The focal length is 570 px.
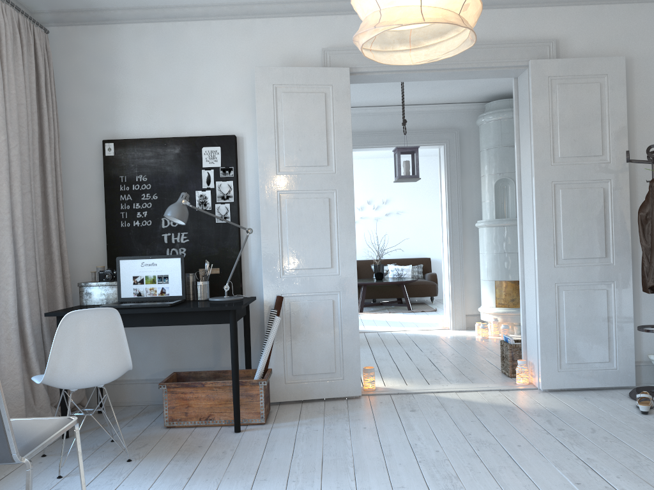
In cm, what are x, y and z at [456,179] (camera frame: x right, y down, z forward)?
(162, -94, 704)

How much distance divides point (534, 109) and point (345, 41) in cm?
142

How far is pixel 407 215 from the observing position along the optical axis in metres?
11.1

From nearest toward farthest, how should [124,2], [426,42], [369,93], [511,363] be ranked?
[426,42], [124,2], [511,363], [369,93]

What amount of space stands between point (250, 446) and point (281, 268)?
49.6 inches

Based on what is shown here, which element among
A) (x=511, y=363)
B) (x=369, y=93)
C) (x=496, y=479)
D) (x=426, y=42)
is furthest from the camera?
(x=369, y=93)

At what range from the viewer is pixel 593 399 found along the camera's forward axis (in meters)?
3.79

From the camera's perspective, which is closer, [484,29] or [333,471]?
[333,471]

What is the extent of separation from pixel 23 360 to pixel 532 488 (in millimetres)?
2932

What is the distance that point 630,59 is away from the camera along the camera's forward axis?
13.3 ft

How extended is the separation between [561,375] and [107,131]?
3.68m

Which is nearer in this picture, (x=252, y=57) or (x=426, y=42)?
(x=426, y=42)

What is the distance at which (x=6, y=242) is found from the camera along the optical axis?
10.8 ft

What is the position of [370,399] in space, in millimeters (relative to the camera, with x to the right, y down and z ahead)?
(304, 1018, 3990)

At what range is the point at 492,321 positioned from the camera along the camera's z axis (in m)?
6.47

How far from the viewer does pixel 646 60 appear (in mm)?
4055

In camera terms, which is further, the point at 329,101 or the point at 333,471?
the point at 329,101

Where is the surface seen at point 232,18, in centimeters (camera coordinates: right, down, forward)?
(-68, -170, 406)

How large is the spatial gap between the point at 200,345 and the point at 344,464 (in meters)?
1.68

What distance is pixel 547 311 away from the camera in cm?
400

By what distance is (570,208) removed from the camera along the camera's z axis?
3.98m

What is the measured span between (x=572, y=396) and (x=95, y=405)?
3353 millimetres

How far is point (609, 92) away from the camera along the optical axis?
397 cm
